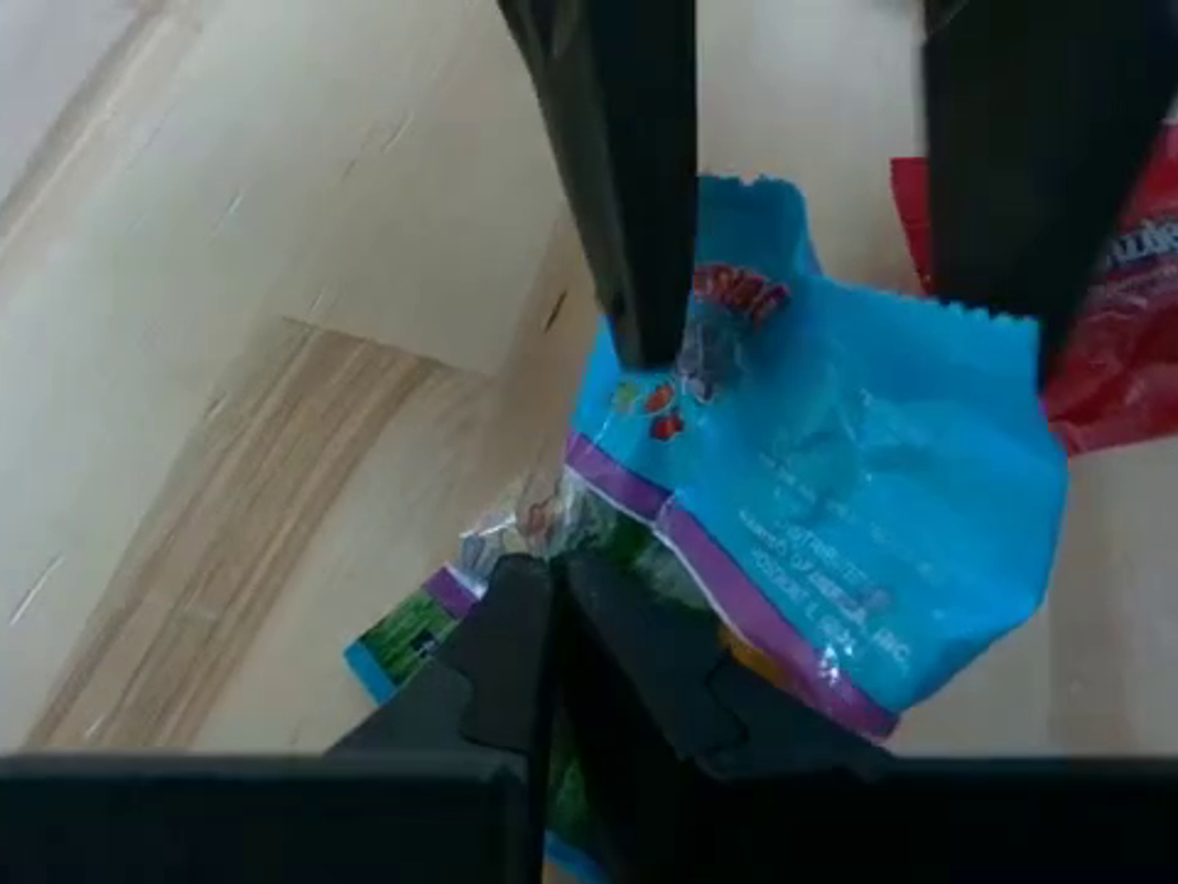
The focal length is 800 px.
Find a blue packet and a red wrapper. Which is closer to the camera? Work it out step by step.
Blue packet: at (835, 462), depth ≈ 8.5 cm
Red wrapper: at (1157, 376), depth ≈ 12.2 cm
Comparison: 8.5 < 12.2
Answer: blue packet
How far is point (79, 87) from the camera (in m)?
0.16
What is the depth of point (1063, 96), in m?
0.08
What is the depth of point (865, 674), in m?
0.08
